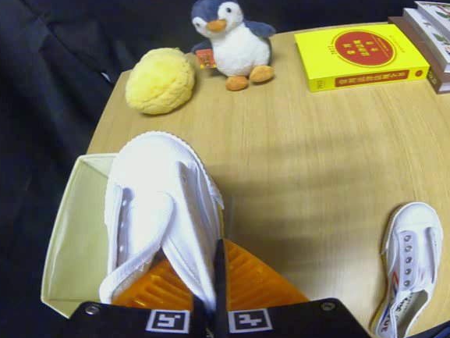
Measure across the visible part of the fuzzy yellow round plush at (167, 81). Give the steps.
True size ~ 14.5 cm
Edges: (127, 81), (194, 81)
Size in the image = 194 - 127 = 67 px
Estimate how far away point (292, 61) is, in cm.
53.4
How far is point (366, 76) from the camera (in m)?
0.406
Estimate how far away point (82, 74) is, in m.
0.926
